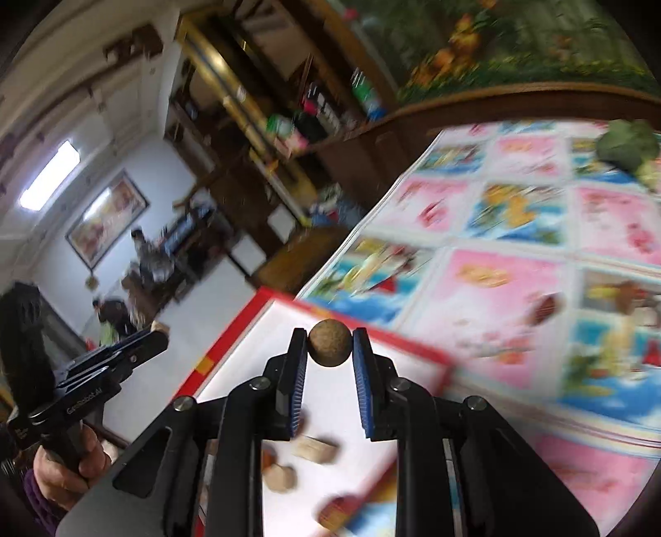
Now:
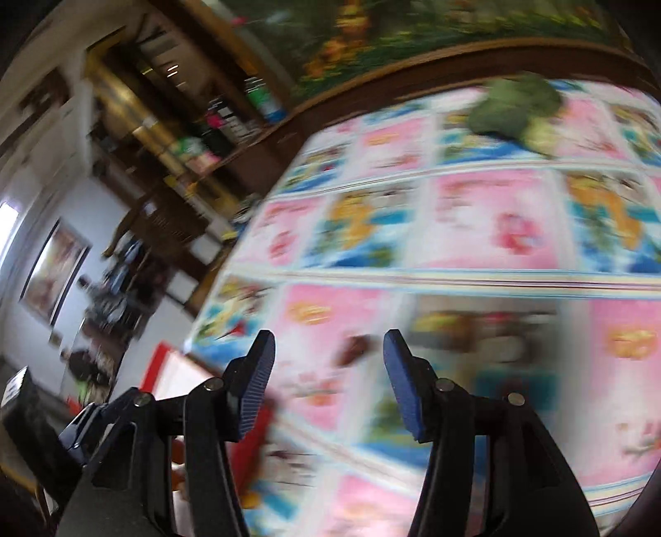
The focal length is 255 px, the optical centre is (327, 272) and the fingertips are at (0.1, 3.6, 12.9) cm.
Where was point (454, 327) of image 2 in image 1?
[617, 297]
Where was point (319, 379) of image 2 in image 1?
[506, 338]
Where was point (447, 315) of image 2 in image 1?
[611, 288]
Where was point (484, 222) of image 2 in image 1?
[619, 226]
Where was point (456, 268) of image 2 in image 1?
[608, 255]
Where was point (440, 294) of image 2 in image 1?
[603, 271]
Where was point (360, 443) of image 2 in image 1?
[557, 398]
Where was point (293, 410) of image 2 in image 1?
[475, 371]
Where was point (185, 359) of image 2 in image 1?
[300, 310]
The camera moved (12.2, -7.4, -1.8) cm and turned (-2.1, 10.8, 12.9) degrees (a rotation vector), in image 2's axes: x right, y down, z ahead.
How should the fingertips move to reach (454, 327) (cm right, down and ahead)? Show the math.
Same point in image 1: (617, 297)
Lens distortion: too large to triangulate
Depth ≈ 16.3 cm
Right of the camera ≈ 9.0 cm
Down from the camera ≈ 3.9 cm
Offset = (right, down, depth) - fingertips = (9.0, 3.9, 16.3) - (0.1, 3.6, 12.9) = (8.9, 0.3, 3.4) cm
Between the fingers? no
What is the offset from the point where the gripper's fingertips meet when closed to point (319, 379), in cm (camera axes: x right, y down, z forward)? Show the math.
Same point in image 1: (506, 338)
Lens distortion: too large to triangulate
Depth ≈ 20.2 cm
Right of the camera ≈ -0.7 cm
Down from the camera ≈ 9.1 cm
Offset = (right, down, depth) - fingertips = (-0.7, 9.1, 20.2) - (0.1, 3.6, 12.9) = (-0.8, 5.5, 7.3) cm
Between the fingers? no
